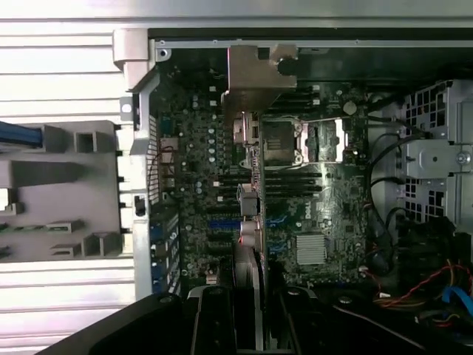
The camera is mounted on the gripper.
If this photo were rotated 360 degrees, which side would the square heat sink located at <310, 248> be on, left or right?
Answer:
right
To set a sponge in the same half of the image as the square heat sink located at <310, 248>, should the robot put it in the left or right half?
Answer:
right
